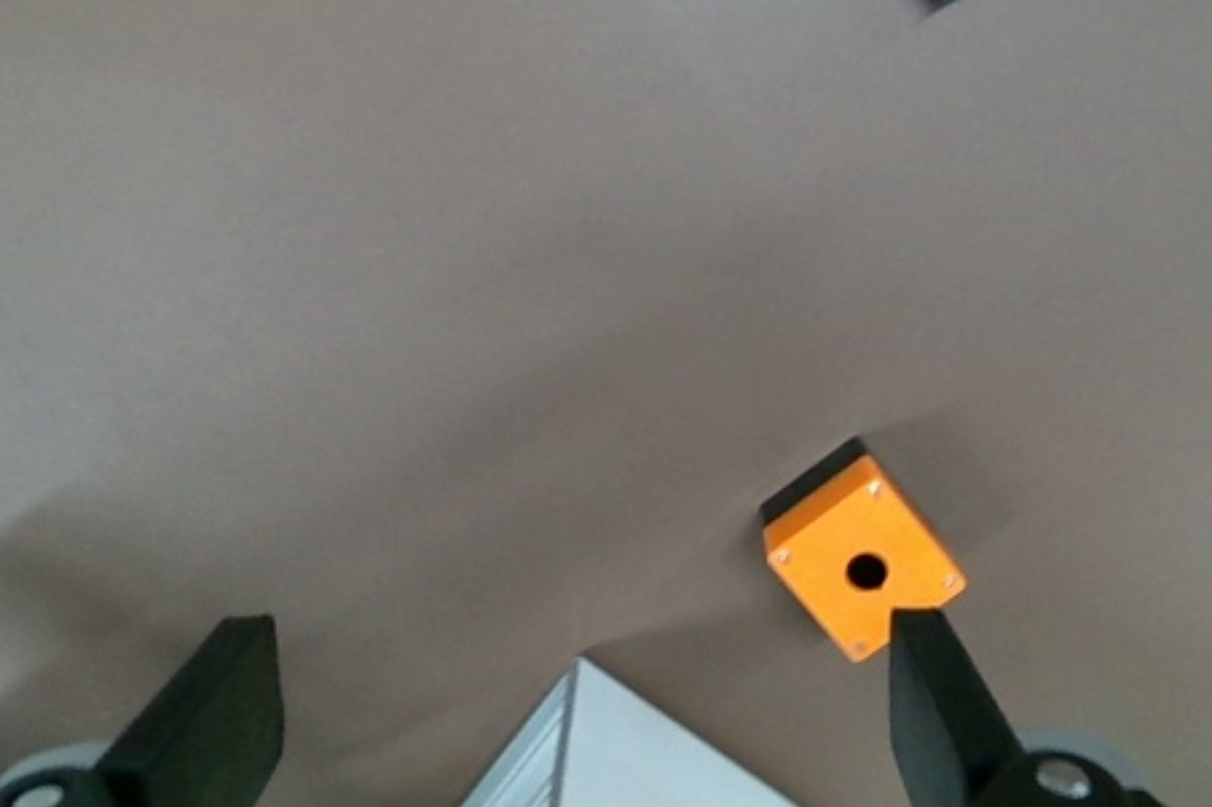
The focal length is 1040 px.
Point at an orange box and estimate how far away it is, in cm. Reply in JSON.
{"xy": [851, 545], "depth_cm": 52.9}
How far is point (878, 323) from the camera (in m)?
0.57
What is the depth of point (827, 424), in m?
0.58
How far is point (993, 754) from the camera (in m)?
0.11
